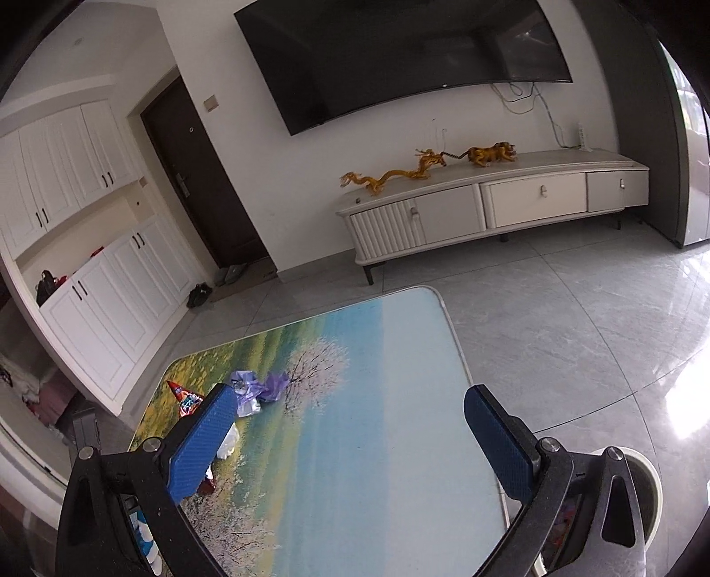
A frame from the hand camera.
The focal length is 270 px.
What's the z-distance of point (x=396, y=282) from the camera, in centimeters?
128.9 centimeters

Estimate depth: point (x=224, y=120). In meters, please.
1.131 meters

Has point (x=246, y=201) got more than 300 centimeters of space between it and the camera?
no

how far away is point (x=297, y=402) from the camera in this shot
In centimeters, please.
31.5 centimeters

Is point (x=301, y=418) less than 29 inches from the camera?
yes

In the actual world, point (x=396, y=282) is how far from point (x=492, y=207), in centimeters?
58.0 centimeters

